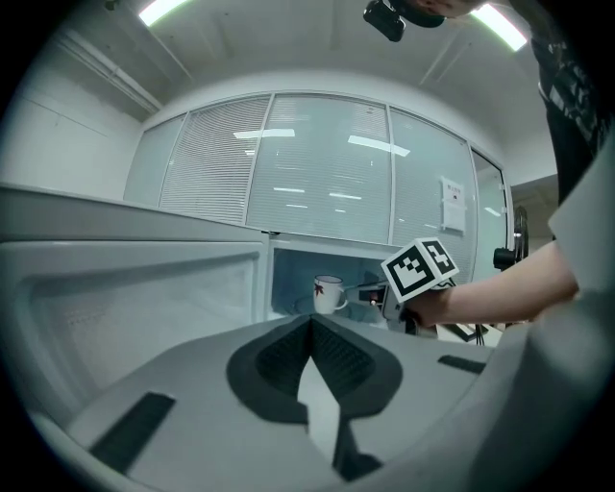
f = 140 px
Given 20cm, is the cup located at (x=329, y=292) nearer the camera than that? (yes/no)

No.

what depth is point (x=224, y=136) at
Measure in centimetres.

Estimated at 101.7cm.

Distance to point (x=216, y=136) exceeds distance to point (x=306, y=279) by how much in centimetres?

Estimated 50.6cm.

From the camera, how far is point (x=183, y=195) in centimetres?

Roughly 104.2cm.

